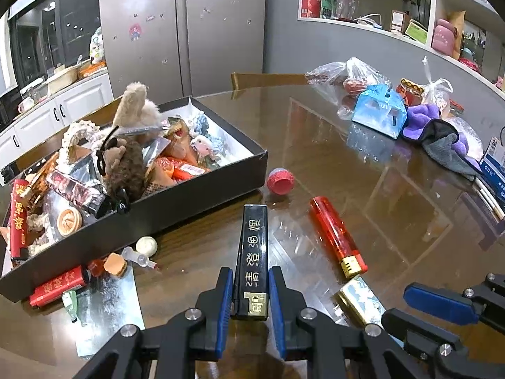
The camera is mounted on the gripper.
> Which of these is closer to the viewer: the black lighter @ <251, 291> or the shallow black cardboard box @ <178, 203>?
the black lighter
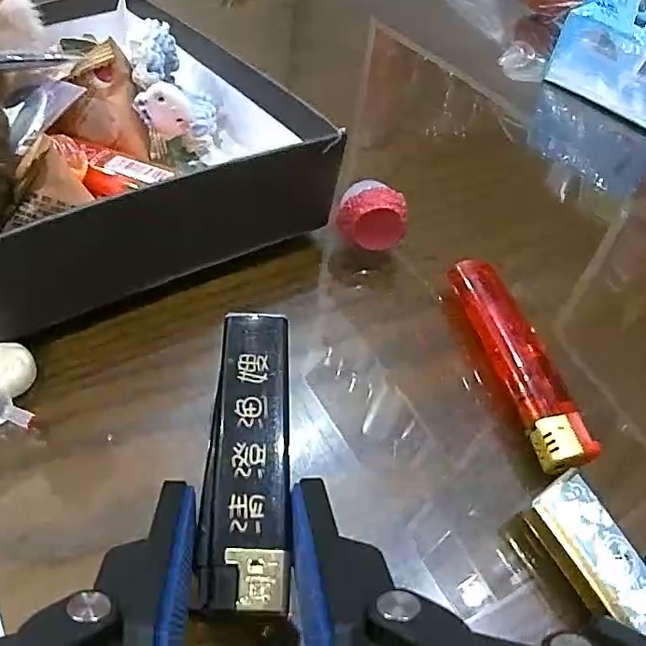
> Which of these is closer to the viewer: the shallow black cardboard box @ <73, 264> or the black lighter @ <245, 496>?
the black lighter
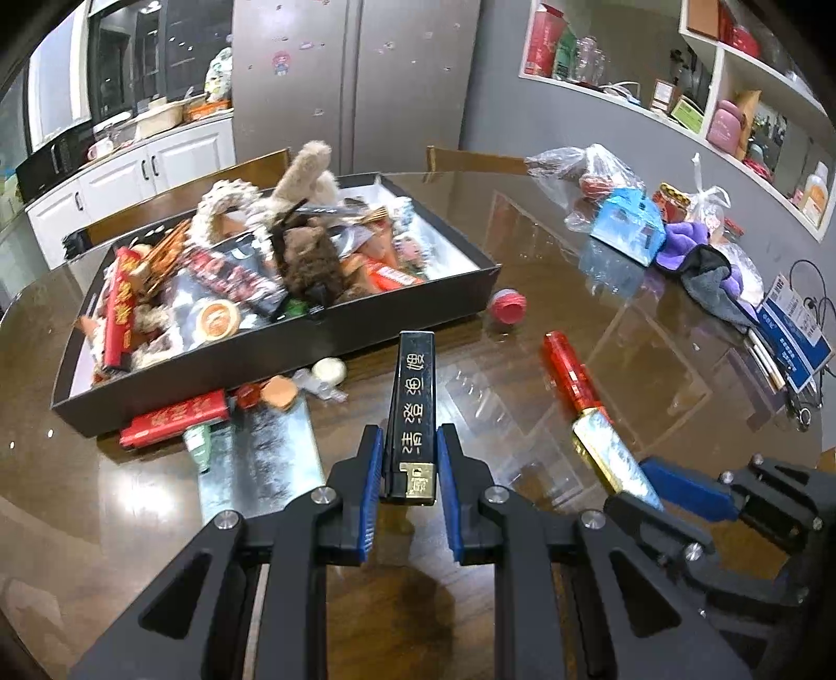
> Which of these is closer to the viewer: the shallow black cardboard box @ <286, 346> or the black lighter @ <410, 433>?
the black lighter
